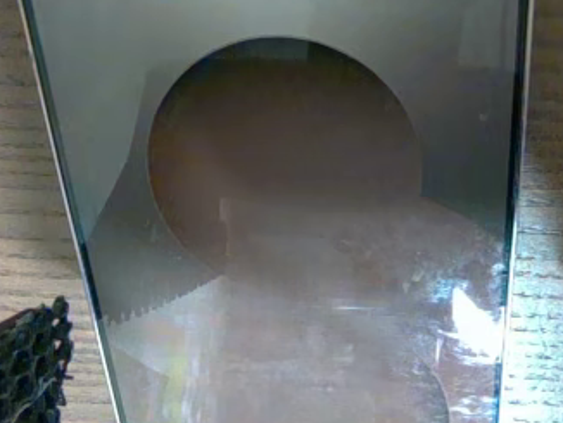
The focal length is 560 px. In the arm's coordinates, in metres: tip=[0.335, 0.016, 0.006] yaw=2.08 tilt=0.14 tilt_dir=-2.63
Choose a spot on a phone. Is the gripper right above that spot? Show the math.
Phone: pixel (296, 149)
Going straight down, the gripper lands at: (345, 319)
Gap right in the image ≈ -0.008 m
Gap up in the image ≈ 0.033 m
Image right, in the arm's axes = (cos(yaw), sin(yaw)) = (cos(2.08), sin(2.08)) = (-0.487, 0.873)
Image up, in the arm's axes = (-sin(yaw), cos(yaw)) = (-0.873, -0.487)
Move = gap right · image right + gap up · image up = -0.008 · (-0.487, 0.873) + 0.033 · (-0.873, -0.487) = (-0.025, -0.023) m
Goal = tip + move = (0.335, 0.016) + (-0.025, -0.023) = (0.310, -0.007) m
Distance to move = √((-0.025)² + (-0.023)²) = 0.034 m
Lined up (within 0.02 m)? 0.034 ≥ 0.02, so no
